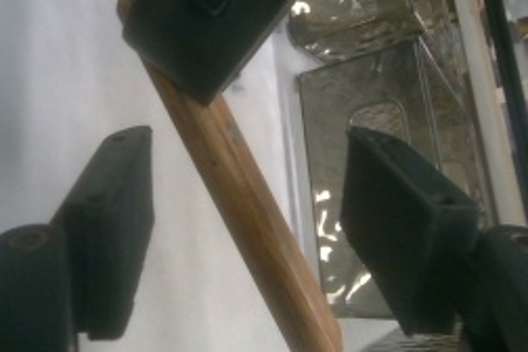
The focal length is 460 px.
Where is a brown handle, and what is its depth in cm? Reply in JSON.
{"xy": [206, 124], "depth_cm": 9.8}
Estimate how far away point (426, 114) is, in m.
0.242
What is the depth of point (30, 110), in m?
0.129
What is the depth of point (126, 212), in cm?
7.5
